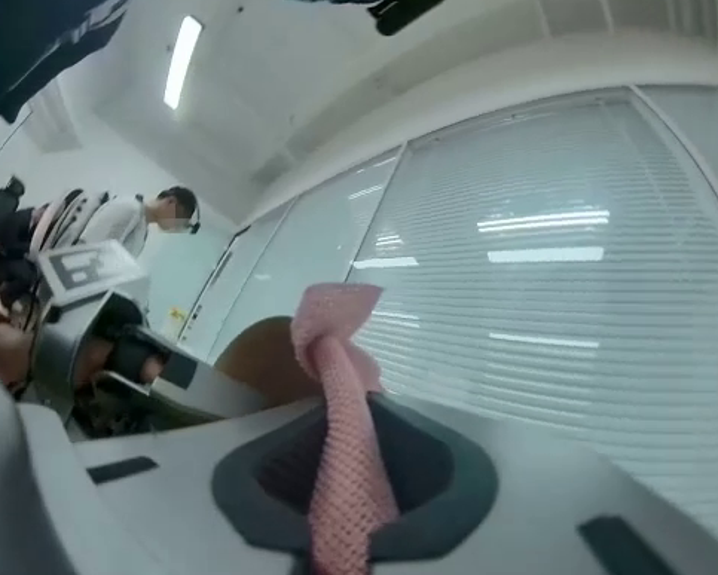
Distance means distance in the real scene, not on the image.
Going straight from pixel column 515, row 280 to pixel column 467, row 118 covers 78.4 cm.
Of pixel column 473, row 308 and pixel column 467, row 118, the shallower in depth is pixel column 473, row 308.
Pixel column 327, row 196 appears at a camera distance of 124.8 cm.
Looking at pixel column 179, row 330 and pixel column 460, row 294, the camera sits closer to pixel column 460, row 294.
